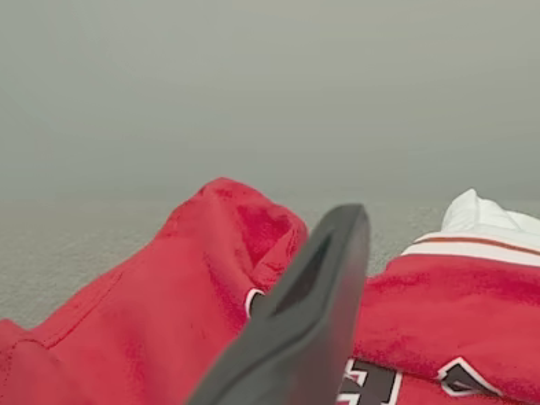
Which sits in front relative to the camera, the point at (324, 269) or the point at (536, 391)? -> The point at (324, 269).
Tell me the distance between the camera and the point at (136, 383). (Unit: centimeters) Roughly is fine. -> 30 cm.
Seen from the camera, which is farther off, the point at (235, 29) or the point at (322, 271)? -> The point at (235, 29).
